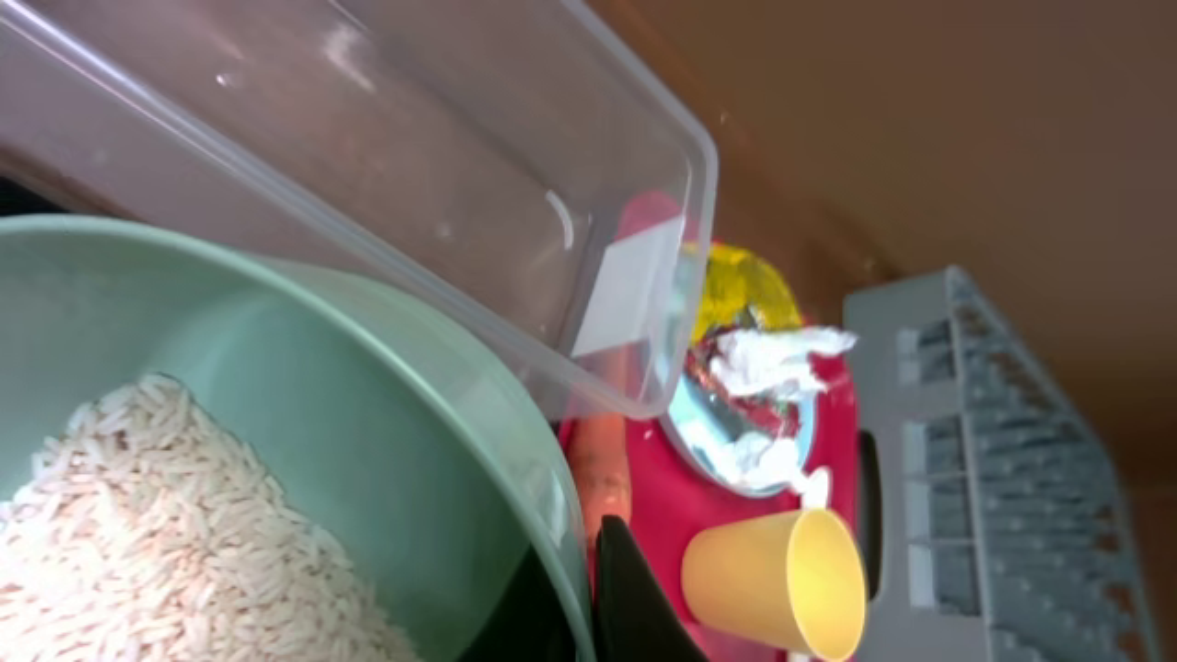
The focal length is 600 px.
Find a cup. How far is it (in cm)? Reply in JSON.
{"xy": [775, 578], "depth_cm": 30.3}
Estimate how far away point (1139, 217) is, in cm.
56.4
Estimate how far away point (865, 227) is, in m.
0.653
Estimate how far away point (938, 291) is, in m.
0.548
